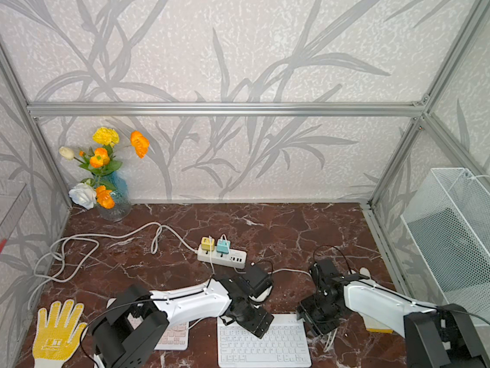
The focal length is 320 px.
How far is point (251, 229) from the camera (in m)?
1.153
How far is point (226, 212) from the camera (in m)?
1.206
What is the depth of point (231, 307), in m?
0.657
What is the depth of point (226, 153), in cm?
111.2
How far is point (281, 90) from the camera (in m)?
0.944
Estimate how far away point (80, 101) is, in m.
0.957
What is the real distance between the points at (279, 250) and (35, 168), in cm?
85.6
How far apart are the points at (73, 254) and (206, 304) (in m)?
0.668
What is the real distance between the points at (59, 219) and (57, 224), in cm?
2.8
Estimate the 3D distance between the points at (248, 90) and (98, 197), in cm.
53.8
